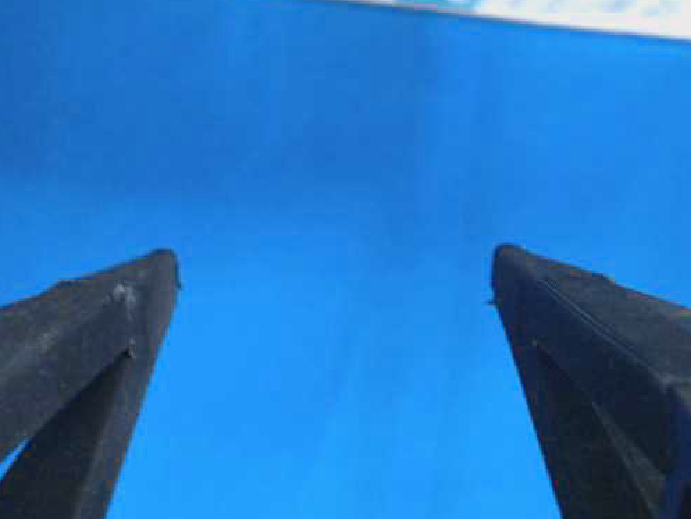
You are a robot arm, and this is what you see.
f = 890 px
what's the real distance point (631, 388) to point (9, 212)
Use cm. Round it. Answer in JSON.
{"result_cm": 19}

Give me the range from the camera to point (195, 441). Use cm. Round it. Answer in JSON.
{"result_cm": 24}

For the log: distance between point (655, 191) and point (522, 176), in cm? Round it. Answer in JSON.
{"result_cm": 4}

How much distance separates the camera from point (655, 191), in cm? Round it. Answer in JSON.
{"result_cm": 25}

How far back from the lens is point (631, 388), in cm? Round it. Answer in JSON.
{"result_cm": 10}

Point (84, 312) vs point (522, 176), which is nearer the lens? Answer in JSON.
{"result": "point (84, 312)"}

Estimate depth: point (9, 212). Use cm. Round it. Answer in JSON.
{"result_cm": 24}

